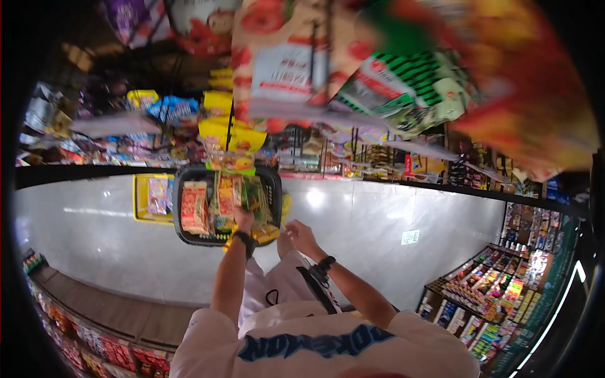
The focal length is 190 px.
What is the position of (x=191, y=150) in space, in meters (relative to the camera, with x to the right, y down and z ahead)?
(-0.535, -0.212, 0.731)

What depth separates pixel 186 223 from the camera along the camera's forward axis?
0.771 metres

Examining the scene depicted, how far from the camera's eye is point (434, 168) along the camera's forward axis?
711mm

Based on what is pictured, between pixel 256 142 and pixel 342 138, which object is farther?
pixel 342 138

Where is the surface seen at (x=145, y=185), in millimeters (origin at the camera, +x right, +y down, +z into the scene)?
(-1070, -78, 913)

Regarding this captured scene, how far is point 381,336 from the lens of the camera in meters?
0.249

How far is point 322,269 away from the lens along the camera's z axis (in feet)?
1.731

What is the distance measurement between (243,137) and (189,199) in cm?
57.0

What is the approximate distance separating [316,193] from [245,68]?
1.254m

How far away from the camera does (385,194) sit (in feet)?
5.554

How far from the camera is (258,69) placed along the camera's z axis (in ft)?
0.715

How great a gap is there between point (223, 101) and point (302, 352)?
51.3 cm

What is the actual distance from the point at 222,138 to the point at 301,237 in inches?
14.51

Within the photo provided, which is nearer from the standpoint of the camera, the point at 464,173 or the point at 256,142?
the point at 256,142

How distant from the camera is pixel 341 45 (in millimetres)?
186

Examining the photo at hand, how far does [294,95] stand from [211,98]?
240 millimetres

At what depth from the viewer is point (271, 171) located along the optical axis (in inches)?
36.25

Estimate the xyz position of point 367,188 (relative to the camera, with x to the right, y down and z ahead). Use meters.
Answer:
(0.488, -0.079, 1.623)

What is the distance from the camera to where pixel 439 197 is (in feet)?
6.249

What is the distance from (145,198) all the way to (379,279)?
7.406 ft
